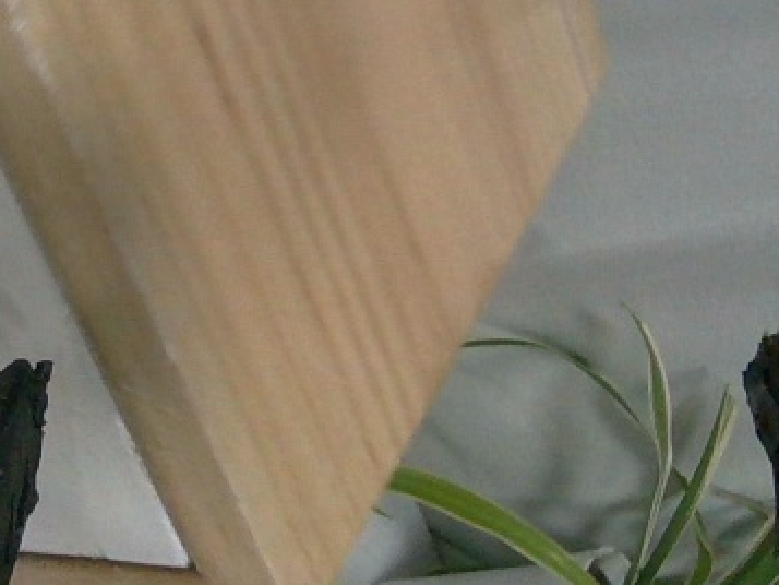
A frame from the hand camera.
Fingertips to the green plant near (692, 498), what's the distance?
Looks like 379 mm.

